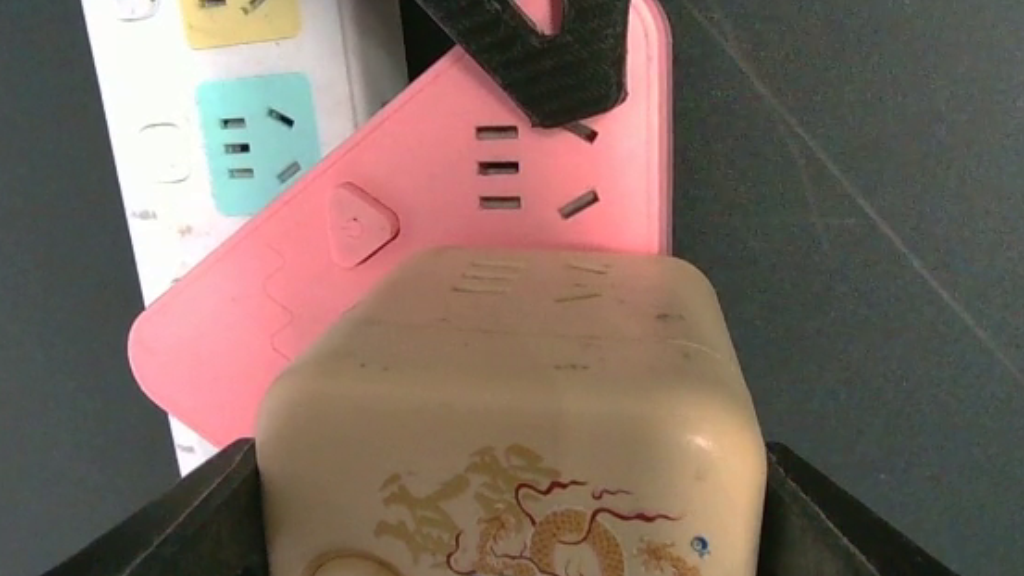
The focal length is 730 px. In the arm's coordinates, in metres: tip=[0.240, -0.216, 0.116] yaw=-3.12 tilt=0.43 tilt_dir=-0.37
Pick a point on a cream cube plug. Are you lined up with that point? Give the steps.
Cream cube plug: pixel (512, 482)
Where the gripper would land: (508, 478)
Error right in the picture ≈ 0.007 m
Error up in the picture ≈ 0.013 m
Picture right, in the arm's axes = (cos(yaw), sin(yaw)) = (cos(-3.12), sin(-3.12)) = (-1.000, -0.022)
Picture up, in the arm's axes = (-sin(yaw), cos(yaw)) = (0.022, -1.000)
Move = error right · picture right + error up · picture up = 0.007 · (-1.000, -0.022) + 0.013 · (0.022, -1.000) = (-0.007, -0.013) m
Target = tip + move = (0.240, -0.216) + (-0.007, -0.013) = (0.233, -0.229) m
Length of the move = √((-0.007)² + (-0.013)²) = 0.015 m
Lined up (within 0.02 m)? 0.015 < 0.02, so yes
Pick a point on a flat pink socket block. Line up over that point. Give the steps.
Flat pink socket block: pixel (449, 225)
Where the gripper would land: (508, 478)
Error right in the picture ≈ -0.029 m
Error up in the picture ≈ 0.022 m
Picture right, in the arm's axes = (cos(yaw), sin(yaw)) = (cos(-3.12), sin(-3.12)) = (-1.000, -0.022)
Picture up, in the arm's axes = (-sin(yaw), cos(yaw)) = (0.022, -1.000)
Move = error right · picture right + error up · picture up = -0.029 · (-1.000, -0.022) + 0.022 · (0.022, -1.000) = (0.029, -0.021) m
Target = tip + move = (0.240, -0.216) + (0.029, -0.021) = (0.269, -0.237) m
Length of the move = √(0.029² + (-0.021)²) = 0.036 m
Lined up before the move (within 0.02 m)? 0.036 ≥ 0.02, so no
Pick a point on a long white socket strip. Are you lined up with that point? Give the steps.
Long white socket strip: pixel (152, 56)
Where the gripper would land: (508, 478)
Error right in the picture ≈ -0.127 m
Error up in the picture ≈ 0.049 m
Picture right, in the arm's axes = (cos(yaw), sin(yaw)) = (cos(-3.12), sin(-3.12)) = (-1.000, -0.022)
Picture up, in the arm's axes = (-sin(yaw), cos(yaw)) = (0.022, -1.000)
Move = error right · picture right + error up · picture up = -0.127 · (-1.000, -0.022) + 0.049 · (0.022, -1.000) = (0.128, -0.046) m
Target = tip + move = (0.240, -0.216) + (0.128, -0.046) = (0.368, -0.262) m
Length of the move = √(0.128² + (-0.046)²) = 0.136 m
Lined up (within 0.02 m)? 0.136 ≥ 0.02, so no
